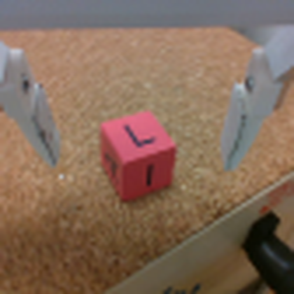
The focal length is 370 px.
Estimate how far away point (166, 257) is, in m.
0.205
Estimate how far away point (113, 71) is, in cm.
31.6
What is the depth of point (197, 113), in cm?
28.3
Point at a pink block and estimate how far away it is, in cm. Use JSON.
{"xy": [141, 155], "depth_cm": 20.3}
